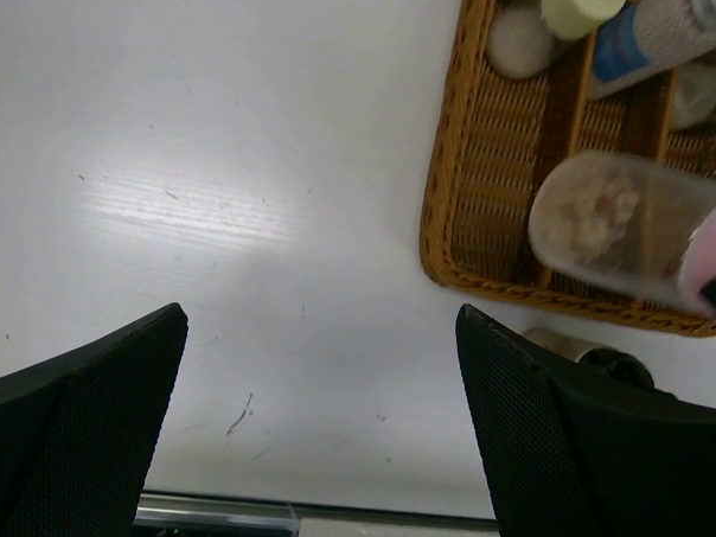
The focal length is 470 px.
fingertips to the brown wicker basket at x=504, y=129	34.7 cm
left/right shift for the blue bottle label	right by 23.0 cm
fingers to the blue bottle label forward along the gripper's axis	27.9 cm
